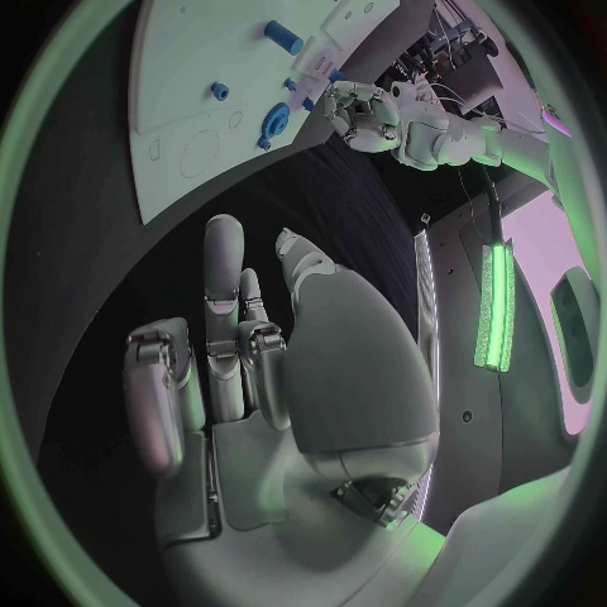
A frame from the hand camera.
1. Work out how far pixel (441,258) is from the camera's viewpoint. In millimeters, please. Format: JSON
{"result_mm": 1932}
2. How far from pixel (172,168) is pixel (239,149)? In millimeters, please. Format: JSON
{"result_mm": 134}
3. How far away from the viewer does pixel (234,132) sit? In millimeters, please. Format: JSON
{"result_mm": 196}
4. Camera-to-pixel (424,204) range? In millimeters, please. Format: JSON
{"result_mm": 2354}
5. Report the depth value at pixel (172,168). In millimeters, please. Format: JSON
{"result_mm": 150}
